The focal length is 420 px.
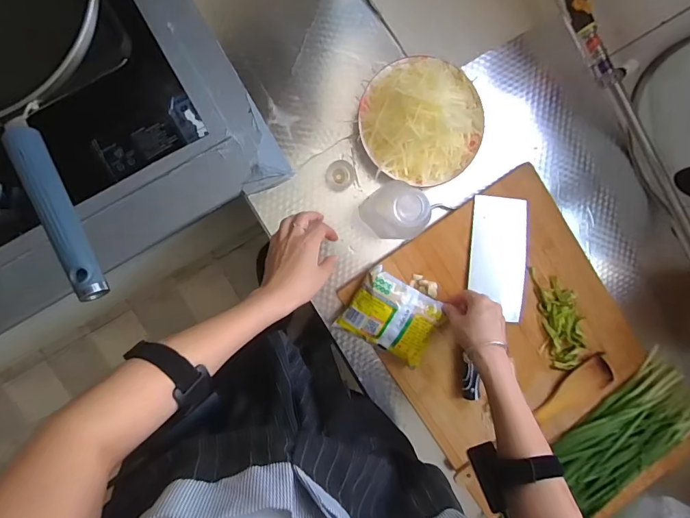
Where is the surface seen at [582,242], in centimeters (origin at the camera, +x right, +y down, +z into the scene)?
(37.2, -2.6, 66.3)

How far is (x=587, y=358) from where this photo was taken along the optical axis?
0.65 meters

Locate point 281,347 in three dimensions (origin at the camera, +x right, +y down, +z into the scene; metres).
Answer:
(-0.071, 0.099, 0.473)

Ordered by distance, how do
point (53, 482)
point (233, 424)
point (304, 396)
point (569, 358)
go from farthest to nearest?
point (569, 358) > point (304, 396) > point (233, 424) > point (53, 482)

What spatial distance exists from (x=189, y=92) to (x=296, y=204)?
8.55 inches

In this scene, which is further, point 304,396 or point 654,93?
point 654,93

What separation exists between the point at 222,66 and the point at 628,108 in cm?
57.8

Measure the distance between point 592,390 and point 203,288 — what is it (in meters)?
1.12

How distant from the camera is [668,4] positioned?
0.50m

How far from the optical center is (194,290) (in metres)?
1.38

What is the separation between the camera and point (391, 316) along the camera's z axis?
601 mm

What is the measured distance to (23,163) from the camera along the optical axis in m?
0.42

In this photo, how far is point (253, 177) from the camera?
0.62 metres

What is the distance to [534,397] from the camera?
661mm

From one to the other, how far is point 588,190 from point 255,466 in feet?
2.08

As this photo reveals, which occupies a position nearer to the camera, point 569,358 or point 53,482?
point 53,482

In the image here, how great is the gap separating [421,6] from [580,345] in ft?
1.90

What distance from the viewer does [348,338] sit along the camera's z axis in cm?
65.3

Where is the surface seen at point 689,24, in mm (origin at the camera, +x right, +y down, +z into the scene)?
(399, -271, 490)

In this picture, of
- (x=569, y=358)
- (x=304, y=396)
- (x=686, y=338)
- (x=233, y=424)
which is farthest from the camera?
(x=686, y=338)

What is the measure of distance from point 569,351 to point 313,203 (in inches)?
17.86

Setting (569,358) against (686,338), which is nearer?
(569,358)

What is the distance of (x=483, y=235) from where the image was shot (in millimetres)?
639
